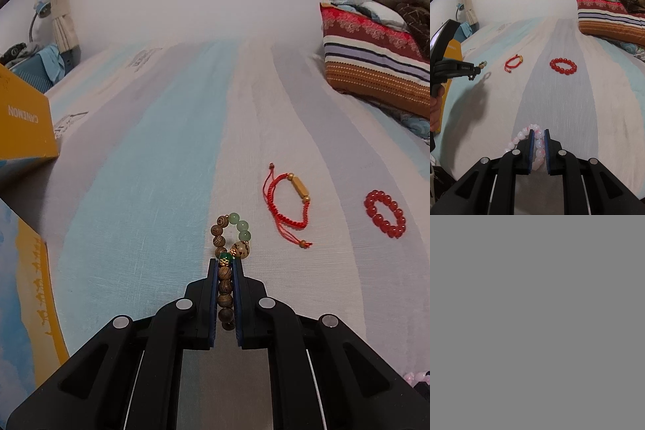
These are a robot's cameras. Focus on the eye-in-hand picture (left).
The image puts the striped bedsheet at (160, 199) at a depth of 0.202 meters.
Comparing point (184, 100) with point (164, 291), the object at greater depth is point (184, 100).
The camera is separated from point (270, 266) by 0.161 meters.
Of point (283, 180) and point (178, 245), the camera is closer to point (178, 245).
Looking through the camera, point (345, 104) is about 0.427 meters away.
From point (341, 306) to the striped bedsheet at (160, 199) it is 0.201 meters.
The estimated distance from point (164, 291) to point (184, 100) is 0.359 meters.
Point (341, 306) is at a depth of 0.137 meters.
